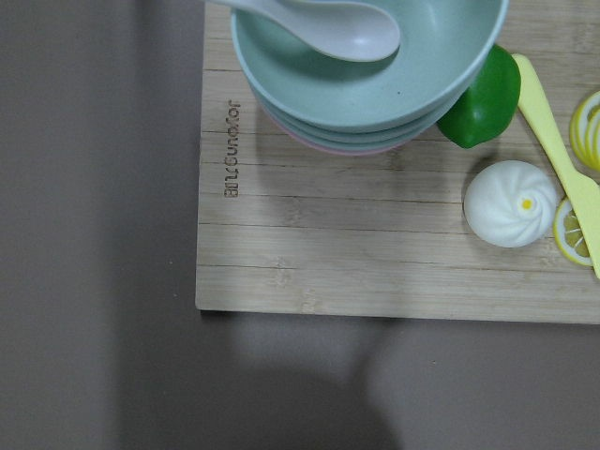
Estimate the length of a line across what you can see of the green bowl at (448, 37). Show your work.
True span ≈ 11.3 cm
Edges: (245, 75), (484, 57)
Span in the image = sqrt((484 - 245)^2 + (75 - 57)^2) = 240 px
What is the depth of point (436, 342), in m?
0.329
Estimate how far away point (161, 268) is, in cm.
33.1
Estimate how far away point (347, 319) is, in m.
0.330
